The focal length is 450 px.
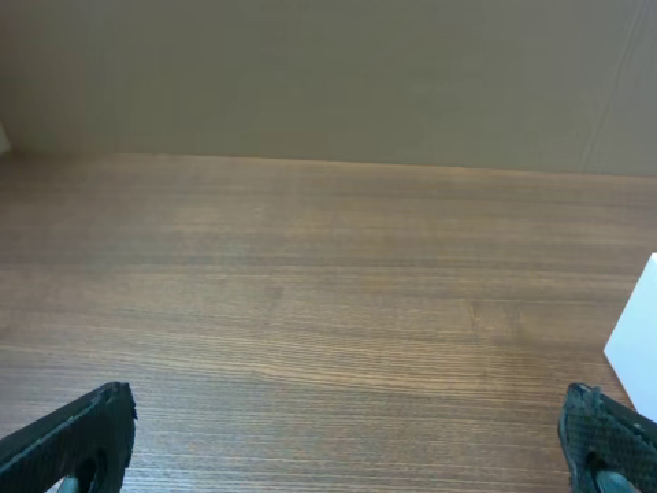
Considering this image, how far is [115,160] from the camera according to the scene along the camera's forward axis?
0.631 m

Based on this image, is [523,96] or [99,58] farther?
[99,58]

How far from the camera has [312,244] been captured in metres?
0.452

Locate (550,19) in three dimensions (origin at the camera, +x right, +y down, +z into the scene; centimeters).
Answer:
(25.5, -25.9, 49.3)

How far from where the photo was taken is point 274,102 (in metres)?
0.590

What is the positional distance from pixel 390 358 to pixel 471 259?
15.5 centimetres

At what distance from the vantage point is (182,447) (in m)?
0.270

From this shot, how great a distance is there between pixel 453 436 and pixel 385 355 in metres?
0.076

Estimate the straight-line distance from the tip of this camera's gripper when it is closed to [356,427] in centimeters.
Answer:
19.9

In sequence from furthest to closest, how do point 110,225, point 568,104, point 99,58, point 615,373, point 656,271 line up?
point 99,58 → point 568,104 → point 110,225 → point 615,373 → point 656,271

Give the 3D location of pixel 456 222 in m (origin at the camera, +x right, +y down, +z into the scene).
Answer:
(0.141, -0.026, 0.484)

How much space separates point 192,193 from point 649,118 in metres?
0.580

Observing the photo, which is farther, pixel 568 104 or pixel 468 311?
pixel 568 104

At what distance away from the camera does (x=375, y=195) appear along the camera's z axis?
0.538 metres

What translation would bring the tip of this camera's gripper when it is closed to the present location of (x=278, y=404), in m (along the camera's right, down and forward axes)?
(-0.036, 0.070, 0.198)

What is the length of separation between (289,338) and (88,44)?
1.602 ft

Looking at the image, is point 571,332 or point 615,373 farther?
point 571,332

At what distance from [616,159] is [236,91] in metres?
0.515

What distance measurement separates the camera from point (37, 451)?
0.069 m

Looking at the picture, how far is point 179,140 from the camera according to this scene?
0.638m

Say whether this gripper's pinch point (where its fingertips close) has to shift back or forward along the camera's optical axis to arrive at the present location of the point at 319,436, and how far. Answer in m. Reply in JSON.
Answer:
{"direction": "forward", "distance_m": 0.178}

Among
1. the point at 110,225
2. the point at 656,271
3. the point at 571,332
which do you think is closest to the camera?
the point at 656,271

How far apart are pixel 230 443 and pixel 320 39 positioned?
45.9 centimetres

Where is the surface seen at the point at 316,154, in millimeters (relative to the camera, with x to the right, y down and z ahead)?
(-16, -129, 623)

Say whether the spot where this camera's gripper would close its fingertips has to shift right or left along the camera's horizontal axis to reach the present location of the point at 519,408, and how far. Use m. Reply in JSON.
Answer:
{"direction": "right", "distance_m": 0.122}

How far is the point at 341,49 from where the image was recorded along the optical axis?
542 millimetres

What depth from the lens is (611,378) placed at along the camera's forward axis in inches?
11.98
